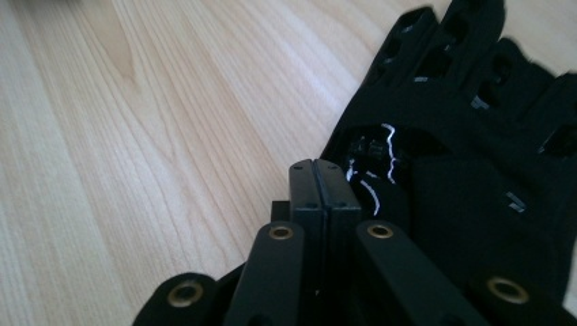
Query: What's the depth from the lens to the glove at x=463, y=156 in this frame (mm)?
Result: 106
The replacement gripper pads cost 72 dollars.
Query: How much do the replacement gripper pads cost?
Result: 72 dollars
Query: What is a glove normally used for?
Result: Covering and protecting a hand
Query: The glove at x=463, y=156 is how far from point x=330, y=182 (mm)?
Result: 54
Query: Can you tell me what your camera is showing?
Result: A black glove with white markings lies on a light wood-grain surface, with my closed black gripper in front of it.
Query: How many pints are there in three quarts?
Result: There are six pints in three quarts.
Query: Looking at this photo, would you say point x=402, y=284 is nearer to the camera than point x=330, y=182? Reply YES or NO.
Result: YES.
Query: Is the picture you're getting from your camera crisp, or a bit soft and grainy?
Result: A bit soft and grainy
